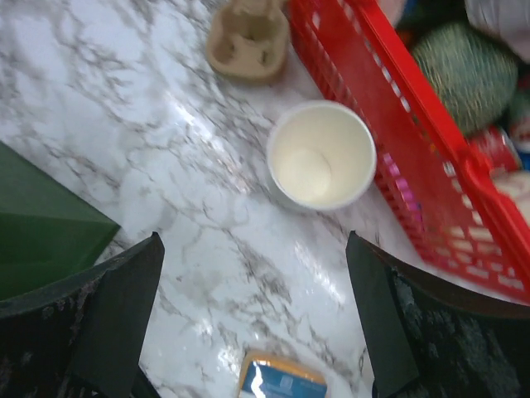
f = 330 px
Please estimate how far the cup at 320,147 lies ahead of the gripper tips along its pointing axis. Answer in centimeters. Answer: The cup at 320,147 is 17.1 centimeters ahead.
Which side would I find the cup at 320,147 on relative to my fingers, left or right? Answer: right
